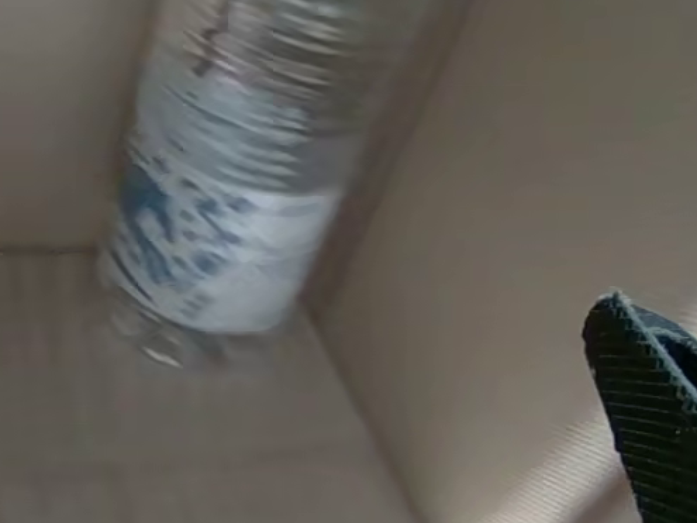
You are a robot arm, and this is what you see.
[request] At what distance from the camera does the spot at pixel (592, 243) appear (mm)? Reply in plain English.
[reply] The distance from the camera to the spot at pixel (592, 243) is 232 mm.
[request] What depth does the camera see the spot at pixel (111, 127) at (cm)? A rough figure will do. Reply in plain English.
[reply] The spot at pixel (111, 127) is at a depth of 29 cm.
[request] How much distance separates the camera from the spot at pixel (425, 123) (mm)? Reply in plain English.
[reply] The distance between the lens and the spot at pixel (425, 123) is 286 mm.
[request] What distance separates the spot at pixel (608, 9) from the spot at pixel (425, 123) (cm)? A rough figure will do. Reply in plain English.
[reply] Straight-line distance, the spot at pixel (608, 9) to the spot at pixel (425, 123): 7 cm.
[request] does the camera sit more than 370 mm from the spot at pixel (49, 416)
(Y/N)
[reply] N
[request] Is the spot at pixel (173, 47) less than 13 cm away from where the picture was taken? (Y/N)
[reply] N
